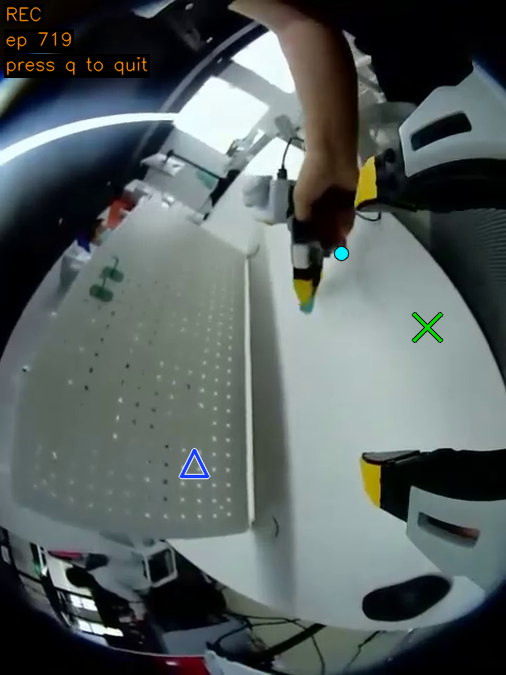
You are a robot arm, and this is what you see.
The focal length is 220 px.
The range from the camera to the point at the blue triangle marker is 28 centimetres.
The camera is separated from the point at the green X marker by 20 centimetres.
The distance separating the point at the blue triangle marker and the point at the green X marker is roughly 36 centimetres.
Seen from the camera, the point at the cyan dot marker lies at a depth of 36 centimetres.
